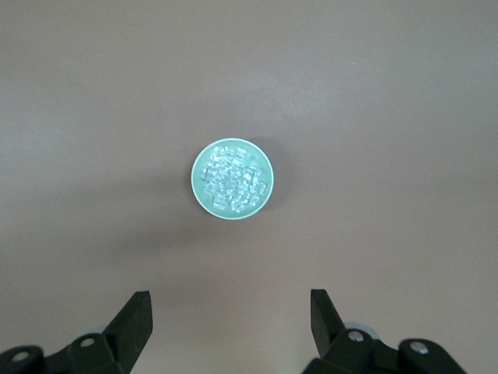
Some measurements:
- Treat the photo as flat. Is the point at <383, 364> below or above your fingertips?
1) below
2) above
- 1
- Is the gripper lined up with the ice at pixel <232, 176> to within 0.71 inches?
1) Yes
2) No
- 2
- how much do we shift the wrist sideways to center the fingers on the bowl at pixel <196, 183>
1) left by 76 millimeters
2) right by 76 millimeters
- 1
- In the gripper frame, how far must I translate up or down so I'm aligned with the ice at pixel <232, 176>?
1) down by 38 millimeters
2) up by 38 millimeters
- 2
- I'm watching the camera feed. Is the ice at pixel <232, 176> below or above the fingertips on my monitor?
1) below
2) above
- 2
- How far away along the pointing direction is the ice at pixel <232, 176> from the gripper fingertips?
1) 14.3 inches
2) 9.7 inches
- 1
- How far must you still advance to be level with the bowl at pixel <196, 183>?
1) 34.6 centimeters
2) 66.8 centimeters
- 1
